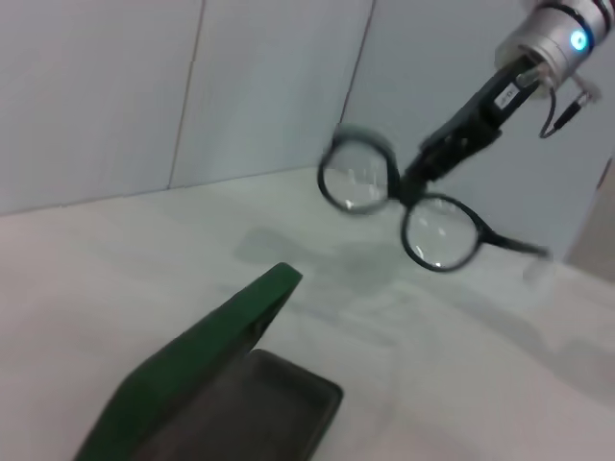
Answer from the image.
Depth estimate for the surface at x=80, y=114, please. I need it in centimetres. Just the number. 49.3
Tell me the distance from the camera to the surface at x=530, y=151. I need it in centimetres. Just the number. 81.7
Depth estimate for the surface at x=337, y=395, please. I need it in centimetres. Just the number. 36.3
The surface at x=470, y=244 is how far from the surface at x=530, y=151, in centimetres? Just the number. 16.3
